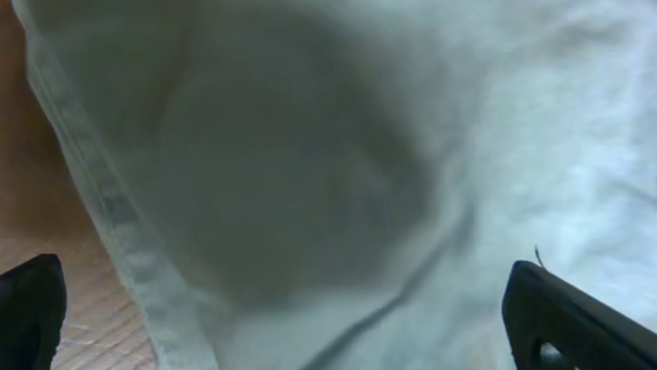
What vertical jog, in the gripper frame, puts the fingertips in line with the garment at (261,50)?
1.2 in up
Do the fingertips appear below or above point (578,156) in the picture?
Below
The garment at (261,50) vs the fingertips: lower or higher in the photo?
Higher
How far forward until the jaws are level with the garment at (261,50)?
Around 3.0 in
